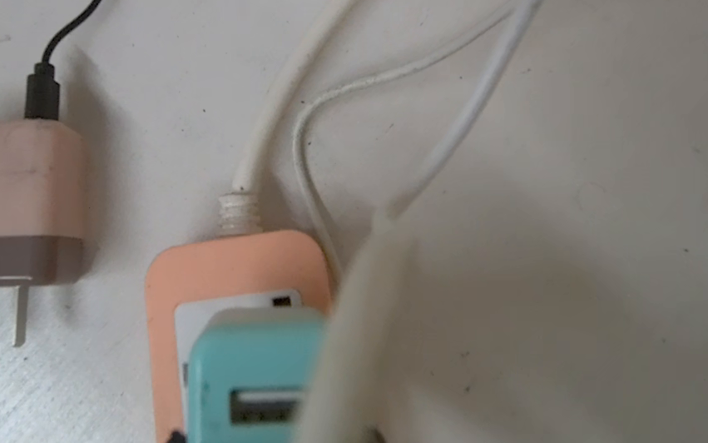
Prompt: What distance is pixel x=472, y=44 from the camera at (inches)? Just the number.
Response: 7.4

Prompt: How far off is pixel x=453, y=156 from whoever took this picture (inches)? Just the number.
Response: 7.3

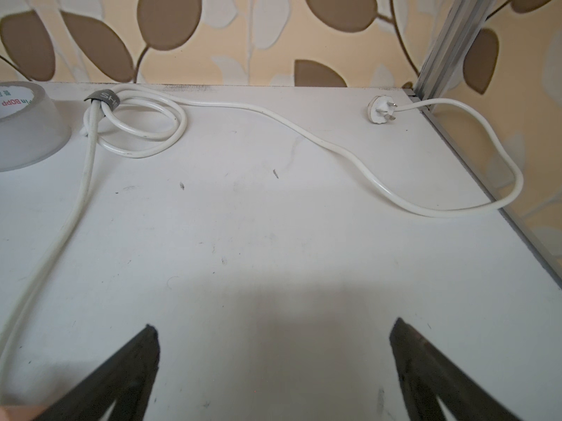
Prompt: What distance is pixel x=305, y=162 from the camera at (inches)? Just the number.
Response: 10.8

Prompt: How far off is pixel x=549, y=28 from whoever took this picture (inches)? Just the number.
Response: 9.5

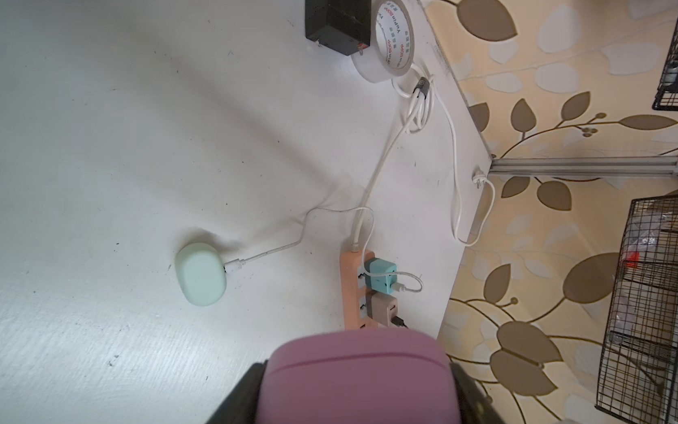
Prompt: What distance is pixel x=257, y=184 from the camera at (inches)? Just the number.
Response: 12.9

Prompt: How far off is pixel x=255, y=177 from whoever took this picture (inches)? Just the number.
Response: 12.8

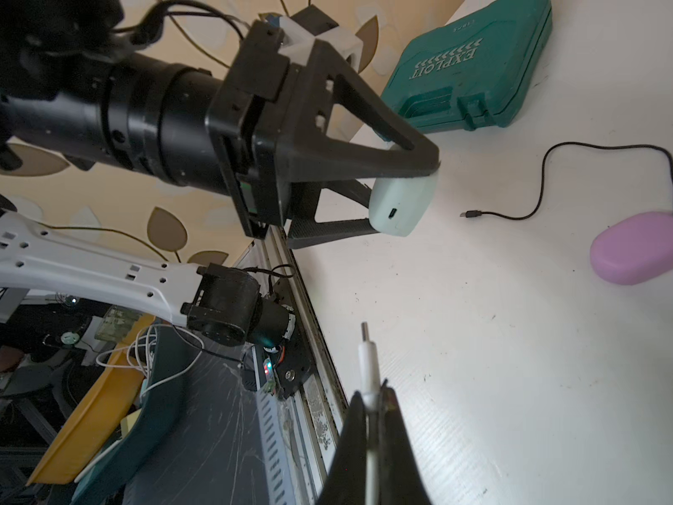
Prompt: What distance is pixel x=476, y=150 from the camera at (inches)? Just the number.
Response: 14.0

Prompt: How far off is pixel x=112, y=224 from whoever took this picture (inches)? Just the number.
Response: 24.2

